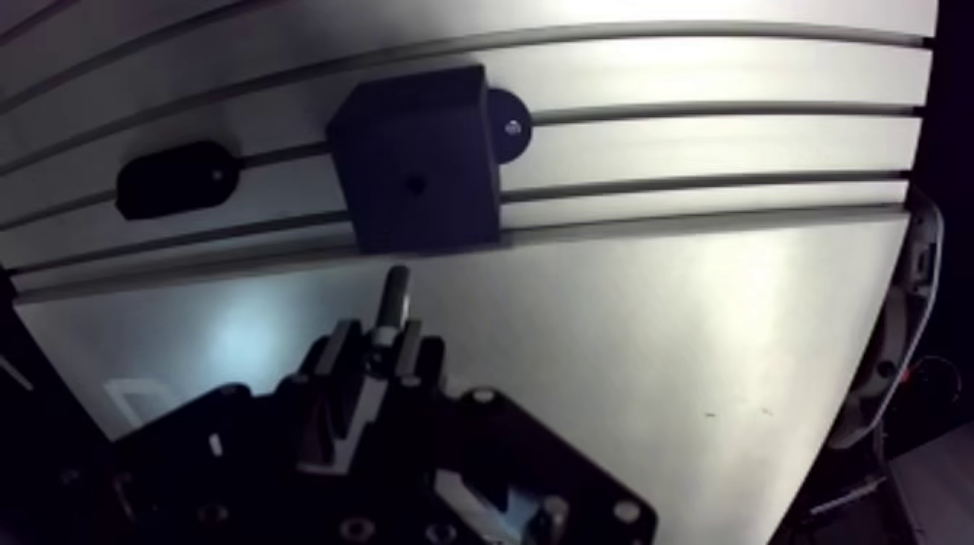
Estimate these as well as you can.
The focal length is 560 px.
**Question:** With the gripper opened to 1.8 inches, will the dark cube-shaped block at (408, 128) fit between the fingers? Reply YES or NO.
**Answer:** NO.

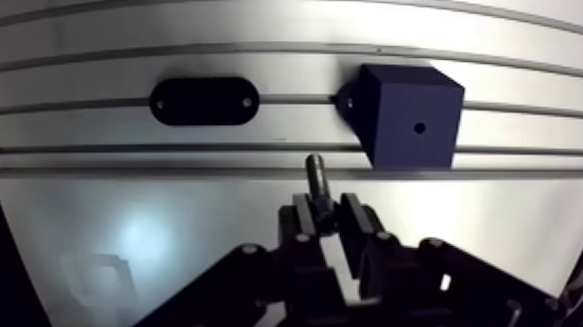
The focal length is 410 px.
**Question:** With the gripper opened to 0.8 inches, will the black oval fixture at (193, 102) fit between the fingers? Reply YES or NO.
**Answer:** NO.

